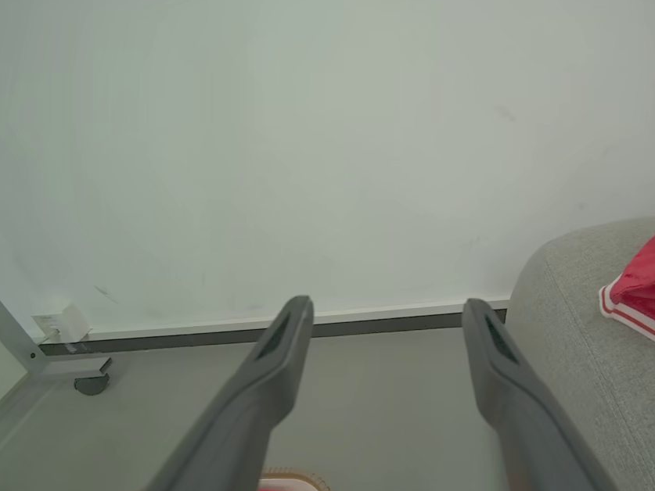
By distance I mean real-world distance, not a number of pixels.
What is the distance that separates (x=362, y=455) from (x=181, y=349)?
0.570m

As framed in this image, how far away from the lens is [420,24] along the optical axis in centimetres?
55.3

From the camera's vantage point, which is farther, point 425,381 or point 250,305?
point 250,305

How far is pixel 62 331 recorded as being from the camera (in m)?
0.976

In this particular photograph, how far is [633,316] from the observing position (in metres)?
0.264

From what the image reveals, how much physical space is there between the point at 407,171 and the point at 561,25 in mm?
300

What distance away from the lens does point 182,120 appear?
71.0 cm

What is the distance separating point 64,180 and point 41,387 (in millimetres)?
492

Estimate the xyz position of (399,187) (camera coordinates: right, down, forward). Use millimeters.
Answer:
(126, -102, 671)

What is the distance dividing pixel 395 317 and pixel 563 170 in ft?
1.391

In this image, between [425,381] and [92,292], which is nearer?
[425,381]

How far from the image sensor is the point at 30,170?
83.1 cm

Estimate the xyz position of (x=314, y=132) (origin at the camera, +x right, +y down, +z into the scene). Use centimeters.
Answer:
(-1.9, -18.5, 66.3)

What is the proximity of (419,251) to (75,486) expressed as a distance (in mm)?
756

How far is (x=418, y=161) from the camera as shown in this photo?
0.642 metres

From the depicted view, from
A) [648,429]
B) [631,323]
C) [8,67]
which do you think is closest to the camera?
[648,429]

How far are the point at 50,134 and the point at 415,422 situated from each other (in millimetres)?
834

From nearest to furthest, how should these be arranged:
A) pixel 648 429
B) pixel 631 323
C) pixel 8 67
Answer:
pixel 648 429 < pixel 631 323 < pixel 8 67

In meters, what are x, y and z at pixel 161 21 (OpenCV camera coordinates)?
(-0.244, -0.334, 0.642)

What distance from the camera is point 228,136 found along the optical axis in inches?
27.67

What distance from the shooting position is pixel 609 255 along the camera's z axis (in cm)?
34.2

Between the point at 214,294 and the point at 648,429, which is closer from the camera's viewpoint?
the point at 648,429

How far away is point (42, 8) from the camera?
676mm
